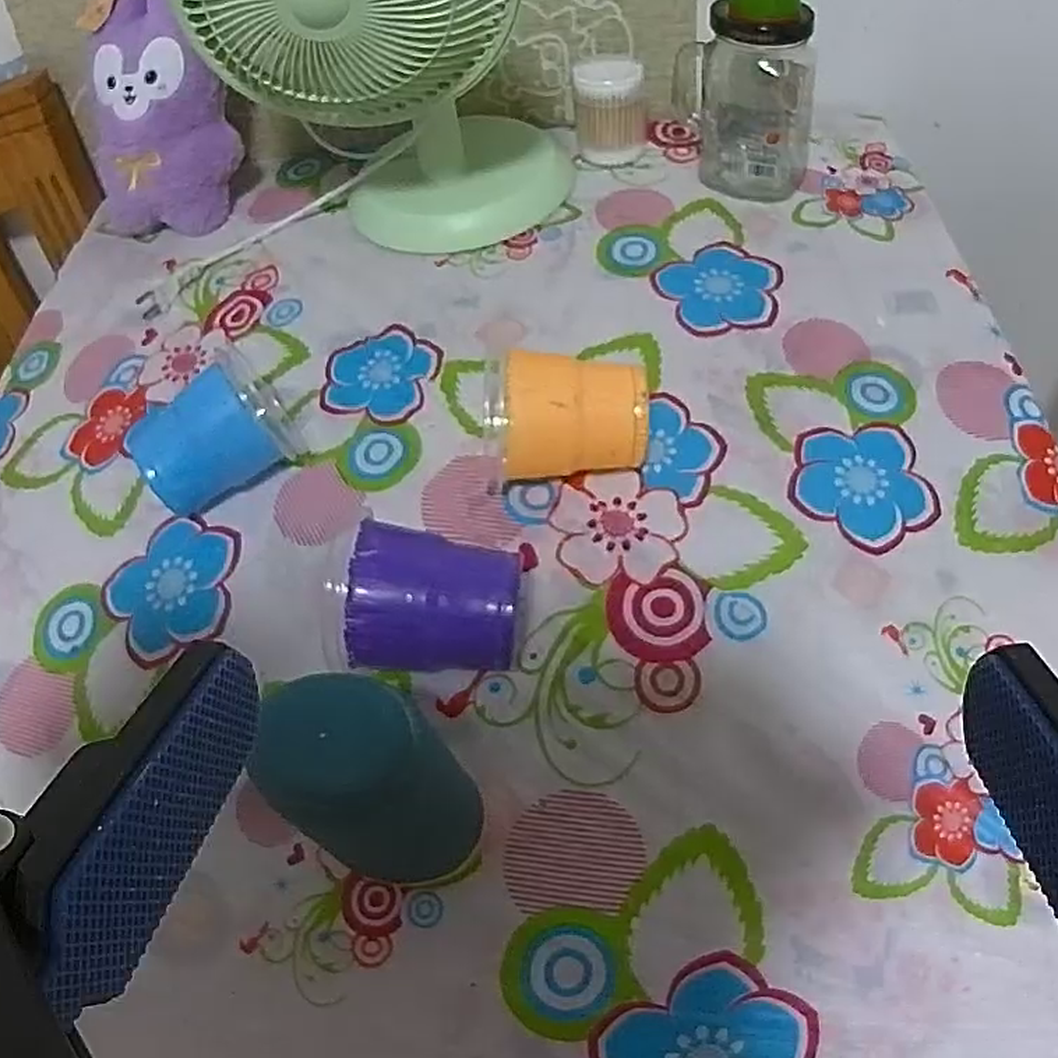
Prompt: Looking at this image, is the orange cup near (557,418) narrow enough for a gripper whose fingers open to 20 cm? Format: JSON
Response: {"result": true}

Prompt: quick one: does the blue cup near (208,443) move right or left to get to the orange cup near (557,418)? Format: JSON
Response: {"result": "right"}

